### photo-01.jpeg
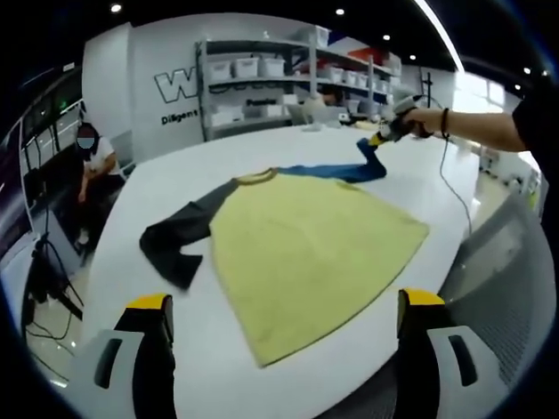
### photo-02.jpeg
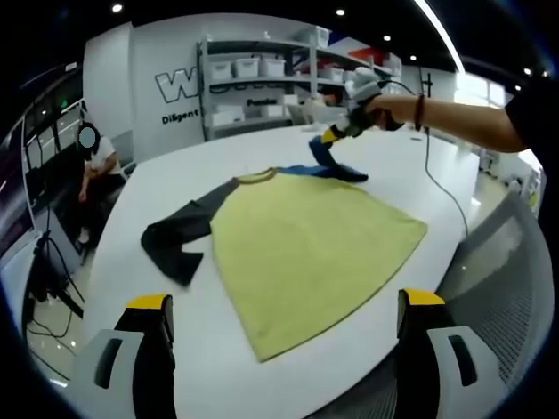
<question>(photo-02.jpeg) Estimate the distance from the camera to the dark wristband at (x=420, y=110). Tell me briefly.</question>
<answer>Roughly 23.0 cm.</answer>
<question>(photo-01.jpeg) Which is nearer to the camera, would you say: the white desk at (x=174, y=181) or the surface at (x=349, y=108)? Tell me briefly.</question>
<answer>The white desk at (x=174, y=181) is closest.</answer>
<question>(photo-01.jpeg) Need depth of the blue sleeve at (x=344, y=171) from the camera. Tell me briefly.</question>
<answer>Maybe 51.1 cm.</answer>
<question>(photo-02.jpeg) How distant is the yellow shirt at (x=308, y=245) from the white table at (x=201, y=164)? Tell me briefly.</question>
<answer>The distance is about 56.4 cm.</answer>
